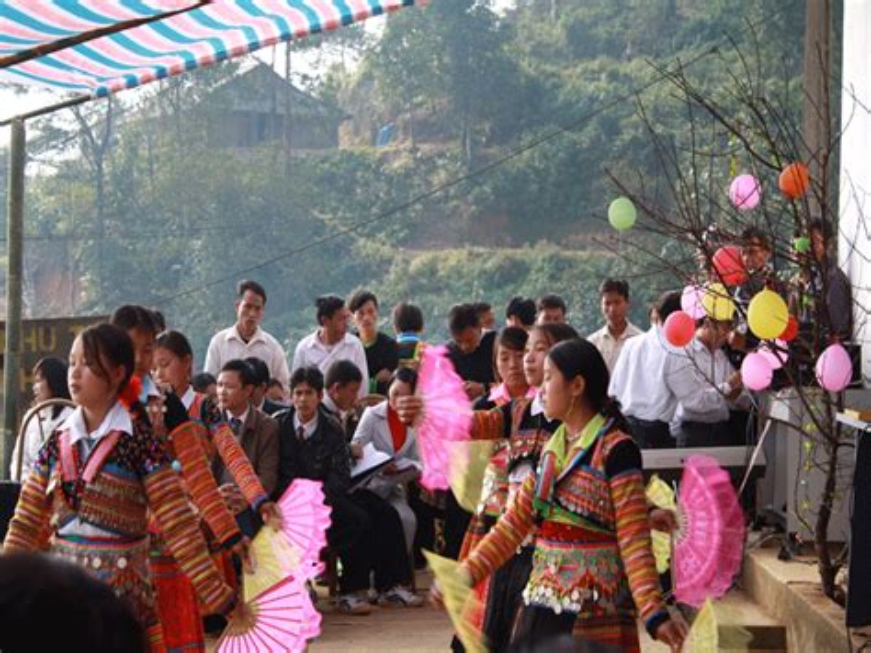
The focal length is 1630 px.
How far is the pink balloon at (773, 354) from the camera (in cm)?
715.6
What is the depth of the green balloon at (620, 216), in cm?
1045.3
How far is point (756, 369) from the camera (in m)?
7.30
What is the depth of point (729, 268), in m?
6.93
